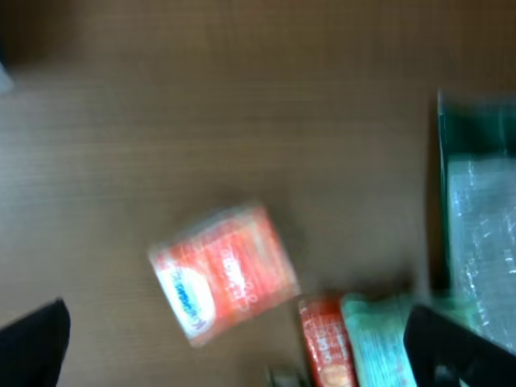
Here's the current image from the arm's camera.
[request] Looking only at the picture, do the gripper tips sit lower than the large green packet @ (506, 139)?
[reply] yes
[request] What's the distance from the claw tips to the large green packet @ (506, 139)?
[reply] about 23 centimetres
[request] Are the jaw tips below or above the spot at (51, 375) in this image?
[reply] above
